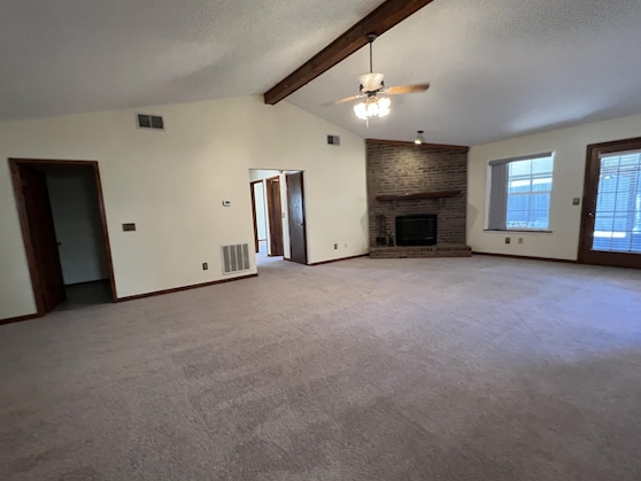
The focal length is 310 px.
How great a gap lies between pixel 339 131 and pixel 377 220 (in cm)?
232

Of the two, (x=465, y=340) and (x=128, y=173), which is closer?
(x=465, y=340)

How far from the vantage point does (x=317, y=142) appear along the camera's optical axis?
6.61 meters

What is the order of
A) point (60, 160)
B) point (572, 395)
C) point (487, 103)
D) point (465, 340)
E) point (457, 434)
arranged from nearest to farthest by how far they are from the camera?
point (457, 434) → point (572, 395) → point (465, 340) → point (60, 160) → point (487, 103)

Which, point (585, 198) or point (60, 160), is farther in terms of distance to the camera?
point (585, 198)

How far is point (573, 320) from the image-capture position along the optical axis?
327cm

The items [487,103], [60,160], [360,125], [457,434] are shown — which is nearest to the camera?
[457,434]

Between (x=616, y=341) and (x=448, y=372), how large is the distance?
1.68 meters

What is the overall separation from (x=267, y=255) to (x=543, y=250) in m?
6.35

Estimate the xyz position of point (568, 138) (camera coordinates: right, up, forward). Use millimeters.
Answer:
(4587, 1892, 6084)

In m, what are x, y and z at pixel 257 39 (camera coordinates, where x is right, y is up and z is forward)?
(-0.68, 2.14, 3.31)

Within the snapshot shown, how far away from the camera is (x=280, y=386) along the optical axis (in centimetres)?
217

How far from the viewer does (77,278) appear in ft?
19.1

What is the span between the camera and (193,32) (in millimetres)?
2820

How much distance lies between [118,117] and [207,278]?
2.75 meters

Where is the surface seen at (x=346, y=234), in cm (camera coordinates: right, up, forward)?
(58, 12, 731)

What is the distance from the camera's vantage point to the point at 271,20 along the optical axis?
299 cm

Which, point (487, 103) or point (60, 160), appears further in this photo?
point (487, 103)

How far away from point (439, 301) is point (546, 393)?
6.28 ft

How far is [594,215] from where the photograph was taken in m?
5.86

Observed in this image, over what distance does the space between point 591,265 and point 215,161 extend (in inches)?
275

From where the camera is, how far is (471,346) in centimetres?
274

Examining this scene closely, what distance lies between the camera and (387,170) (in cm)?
758
